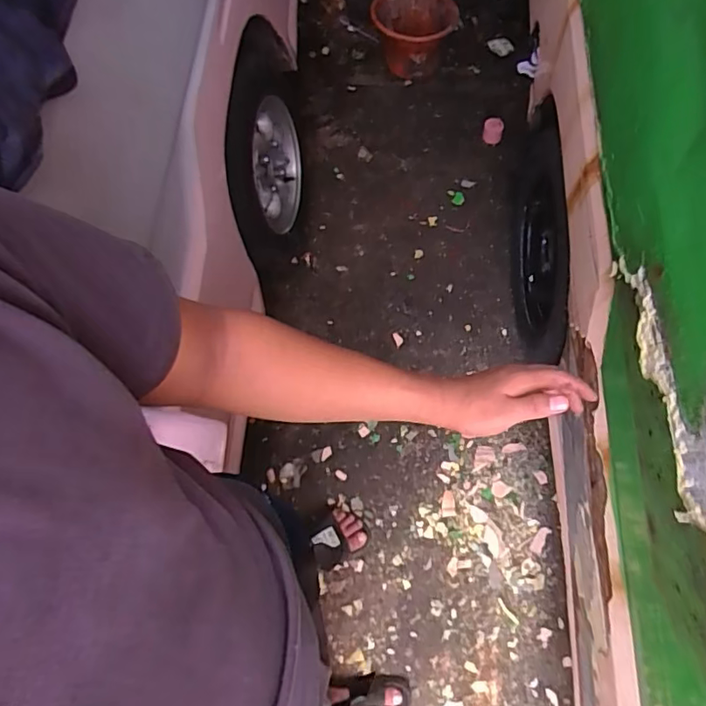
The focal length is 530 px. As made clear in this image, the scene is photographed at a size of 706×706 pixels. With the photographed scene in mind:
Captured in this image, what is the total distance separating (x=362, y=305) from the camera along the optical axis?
4.718 ft

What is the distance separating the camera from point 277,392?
46.0 cm

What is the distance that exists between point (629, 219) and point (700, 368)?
21.6 centimetres

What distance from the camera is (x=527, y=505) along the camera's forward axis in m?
1.253

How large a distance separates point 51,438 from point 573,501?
78.0cm

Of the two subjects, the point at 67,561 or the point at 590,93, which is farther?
the point at 590,93

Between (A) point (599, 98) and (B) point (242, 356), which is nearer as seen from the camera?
(B) point (242, 356)

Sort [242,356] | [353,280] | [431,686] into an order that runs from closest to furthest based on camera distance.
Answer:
[242,356] < [431,686] < [353,280]

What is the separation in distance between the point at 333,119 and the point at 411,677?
148.3 centimetres

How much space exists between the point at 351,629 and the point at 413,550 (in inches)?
7.94

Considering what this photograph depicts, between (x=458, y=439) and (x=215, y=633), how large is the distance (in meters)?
1.055

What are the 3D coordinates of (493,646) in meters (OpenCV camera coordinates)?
(0.310, 0.617, 1.196)

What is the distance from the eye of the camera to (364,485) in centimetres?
133.5

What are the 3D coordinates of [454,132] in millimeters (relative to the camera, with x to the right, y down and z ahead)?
(320, -692, 1558)

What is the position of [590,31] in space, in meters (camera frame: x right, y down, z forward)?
(0.348, -0.473, 0.689)

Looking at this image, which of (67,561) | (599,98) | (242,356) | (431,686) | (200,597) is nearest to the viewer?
(67,561)

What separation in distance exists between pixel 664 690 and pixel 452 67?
5.586 ft

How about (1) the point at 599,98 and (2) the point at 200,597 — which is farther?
(1) the point at 599,98

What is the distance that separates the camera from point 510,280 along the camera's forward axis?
1.368 metres

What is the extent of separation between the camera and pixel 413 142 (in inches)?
60.73

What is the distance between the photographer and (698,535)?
1.512 ft

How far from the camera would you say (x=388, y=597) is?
1.256m

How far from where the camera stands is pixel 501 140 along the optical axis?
153.1cm
